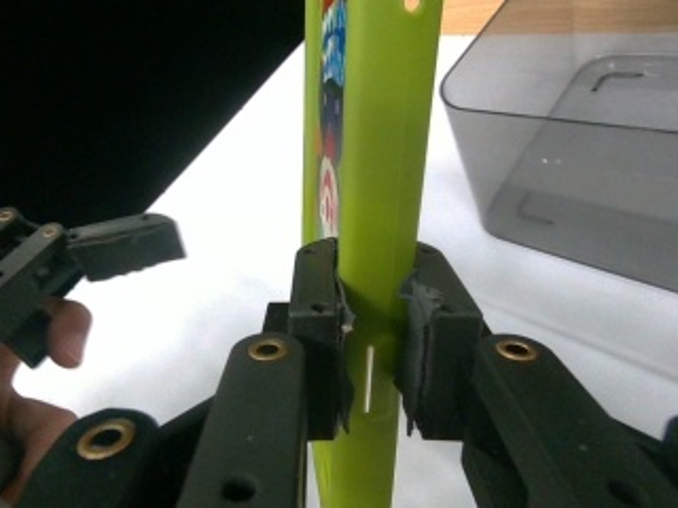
In this image, the depth of the spot at pixel (215, 233) is roughly 15 inches.
Of the spot at pixel (380, 320) and the spot at pixel (545, 83), the one in front from the camera's view is the spot at pixel (380, 320).
From the viewpoint of this photo, the spot at pixel (640, 312) is 9 inches away.
